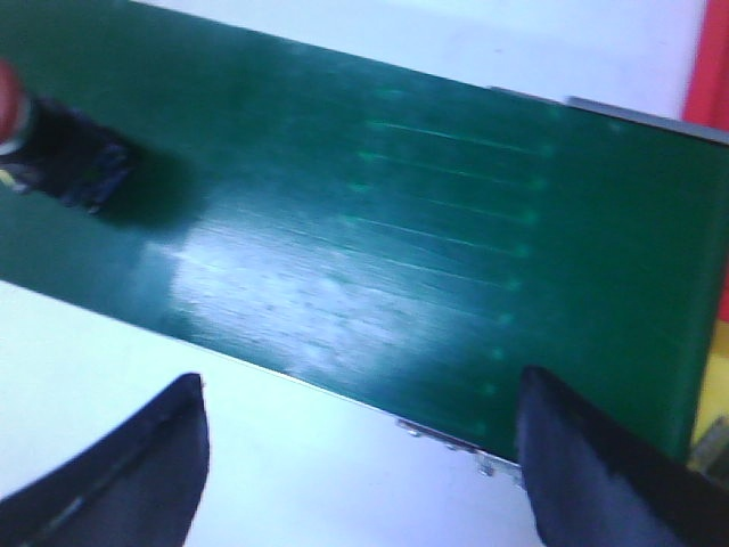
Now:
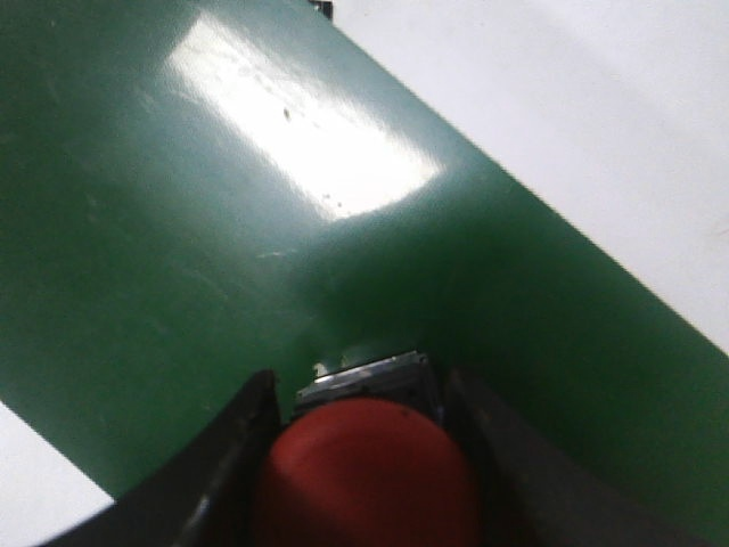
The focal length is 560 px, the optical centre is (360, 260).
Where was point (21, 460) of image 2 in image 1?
[45, 396]
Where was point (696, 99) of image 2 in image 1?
out of view
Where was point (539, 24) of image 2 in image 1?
out of view
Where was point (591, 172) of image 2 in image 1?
[356, 51]
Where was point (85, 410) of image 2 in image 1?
[53, 262]
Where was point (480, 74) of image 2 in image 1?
[264, 24]
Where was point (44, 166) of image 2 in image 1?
out of view
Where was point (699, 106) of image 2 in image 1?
out of view
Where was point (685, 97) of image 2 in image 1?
out of view
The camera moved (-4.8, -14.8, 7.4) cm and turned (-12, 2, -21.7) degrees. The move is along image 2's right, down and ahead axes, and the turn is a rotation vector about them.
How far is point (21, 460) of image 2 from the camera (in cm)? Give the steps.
Match in image 1: (45, 396)
Lens distortion: small
Corrected for the turn = (45, 396) rotated by (12, -2, 21.7) degrees = (15, 150)
Shift in y = 150 - 460 = -310 px
Pixels from centre = 150 - 260 = -110 px
Depth = (focal length * move down - pixels from centre * move ahead) / shift = (560 * (-14.8) - (-110) * 7.4) / (-310) = (-8288 - (-814)) / (-310) = -7474 / (-310) = 24.1 cm
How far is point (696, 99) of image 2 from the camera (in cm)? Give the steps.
Match in image 1: out of view, so can't triangulate
Depth by eye: about 23.0 cm
